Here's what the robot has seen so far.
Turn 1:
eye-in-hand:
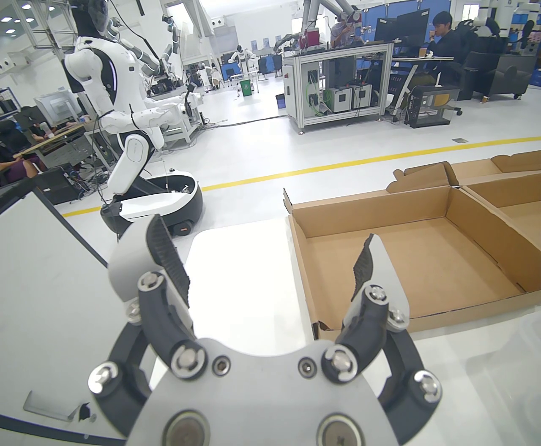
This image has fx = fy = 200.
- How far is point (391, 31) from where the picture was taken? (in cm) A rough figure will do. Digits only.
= 233
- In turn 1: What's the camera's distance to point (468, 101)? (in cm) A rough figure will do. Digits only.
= 286
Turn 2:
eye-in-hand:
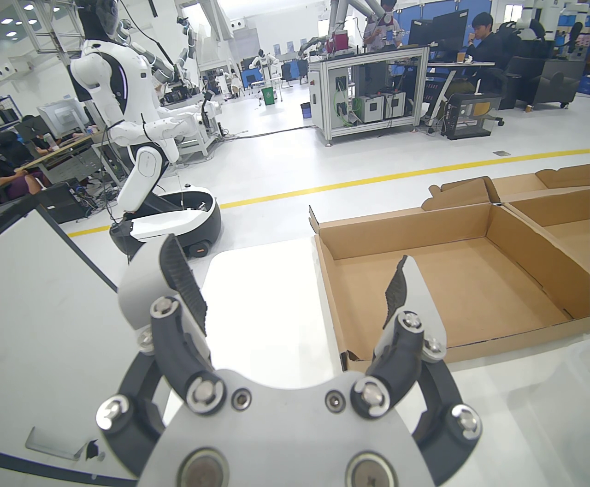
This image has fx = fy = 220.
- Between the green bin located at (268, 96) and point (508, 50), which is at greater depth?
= green bin located at (268, 96)
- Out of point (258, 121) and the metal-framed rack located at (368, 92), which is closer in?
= metal-framed rack located at (368, 92)
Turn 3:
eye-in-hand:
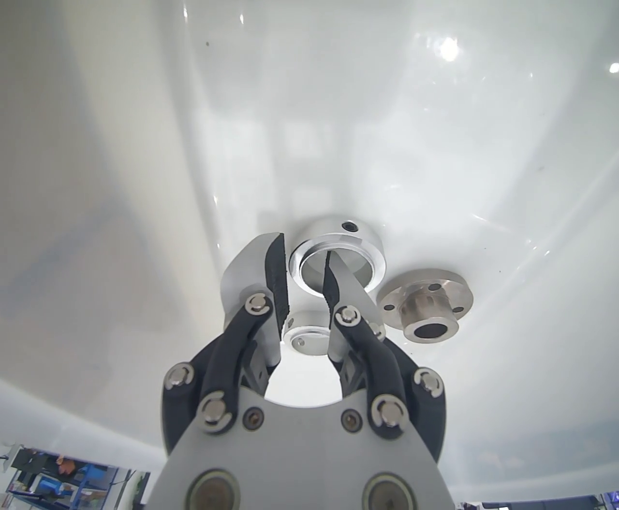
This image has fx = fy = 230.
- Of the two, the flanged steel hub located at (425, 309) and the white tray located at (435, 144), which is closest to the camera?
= white tray
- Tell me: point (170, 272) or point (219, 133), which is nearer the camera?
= point (219, 133)
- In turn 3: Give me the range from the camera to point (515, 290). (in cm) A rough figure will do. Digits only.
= 14
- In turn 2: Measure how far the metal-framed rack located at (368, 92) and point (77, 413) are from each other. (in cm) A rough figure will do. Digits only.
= 370
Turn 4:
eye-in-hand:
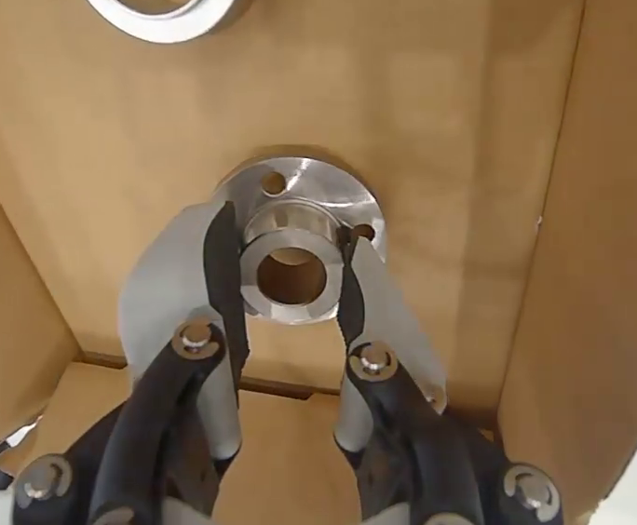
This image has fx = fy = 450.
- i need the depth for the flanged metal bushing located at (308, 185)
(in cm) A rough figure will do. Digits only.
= 13
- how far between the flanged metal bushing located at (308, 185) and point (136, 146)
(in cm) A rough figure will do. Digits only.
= 6
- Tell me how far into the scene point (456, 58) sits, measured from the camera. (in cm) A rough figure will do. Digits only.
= 10
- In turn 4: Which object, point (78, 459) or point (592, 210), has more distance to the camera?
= point (592, 210)
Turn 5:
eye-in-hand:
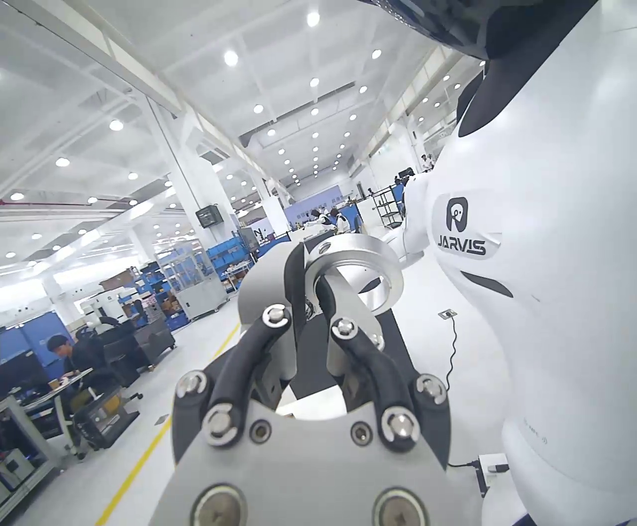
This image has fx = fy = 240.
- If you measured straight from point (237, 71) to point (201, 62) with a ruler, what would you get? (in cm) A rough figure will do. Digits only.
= 88
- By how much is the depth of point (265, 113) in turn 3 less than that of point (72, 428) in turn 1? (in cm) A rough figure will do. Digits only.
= 26
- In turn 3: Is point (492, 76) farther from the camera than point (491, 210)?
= no
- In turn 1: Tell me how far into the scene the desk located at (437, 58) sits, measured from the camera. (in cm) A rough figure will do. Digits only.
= 211
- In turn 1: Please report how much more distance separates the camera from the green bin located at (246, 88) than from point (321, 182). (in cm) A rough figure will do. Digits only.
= 418
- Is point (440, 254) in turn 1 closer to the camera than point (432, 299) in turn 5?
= yes
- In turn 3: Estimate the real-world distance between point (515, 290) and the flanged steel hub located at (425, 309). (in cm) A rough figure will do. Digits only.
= 7
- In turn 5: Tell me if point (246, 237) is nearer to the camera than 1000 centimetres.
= yes
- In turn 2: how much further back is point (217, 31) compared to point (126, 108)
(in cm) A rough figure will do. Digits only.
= 418
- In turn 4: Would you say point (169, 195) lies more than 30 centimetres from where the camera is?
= no
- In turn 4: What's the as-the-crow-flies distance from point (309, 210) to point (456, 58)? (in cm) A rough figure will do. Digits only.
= 5
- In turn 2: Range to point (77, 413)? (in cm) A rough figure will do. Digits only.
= 38
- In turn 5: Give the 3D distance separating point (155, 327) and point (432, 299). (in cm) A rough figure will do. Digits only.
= 457
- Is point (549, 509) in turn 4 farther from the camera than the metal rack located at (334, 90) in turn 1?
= no
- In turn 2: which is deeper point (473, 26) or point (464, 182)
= point (473, 26)
